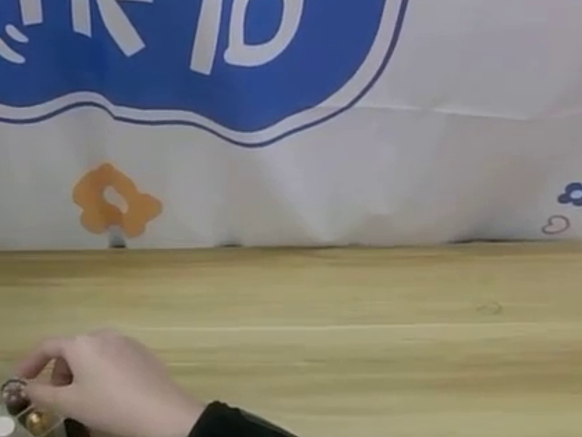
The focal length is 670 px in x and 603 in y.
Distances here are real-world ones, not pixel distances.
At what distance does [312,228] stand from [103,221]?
0.222 metres

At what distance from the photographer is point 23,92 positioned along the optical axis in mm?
549

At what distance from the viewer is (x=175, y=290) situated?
64.6cm

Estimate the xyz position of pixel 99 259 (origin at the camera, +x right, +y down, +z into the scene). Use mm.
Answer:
(-197, 45, 679)

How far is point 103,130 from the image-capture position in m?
0.594

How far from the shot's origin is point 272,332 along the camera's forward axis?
0.629m

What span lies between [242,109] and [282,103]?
3.6 cm

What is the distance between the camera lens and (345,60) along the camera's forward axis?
2.002ft

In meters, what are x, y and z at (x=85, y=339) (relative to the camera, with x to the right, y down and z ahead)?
(-0.137, 0.090, 0.432)

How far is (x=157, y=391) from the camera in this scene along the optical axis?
1.344 ft

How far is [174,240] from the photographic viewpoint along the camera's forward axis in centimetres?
71.4

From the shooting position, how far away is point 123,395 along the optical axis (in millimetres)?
401

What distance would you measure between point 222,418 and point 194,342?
0.641ft

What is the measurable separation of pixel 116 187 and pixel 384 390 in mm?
330

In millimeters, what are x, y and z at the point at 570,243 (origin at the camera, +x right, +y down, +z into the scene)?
(304, 37, 845)

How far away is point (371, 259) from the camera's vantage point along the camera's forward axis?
0.765 m
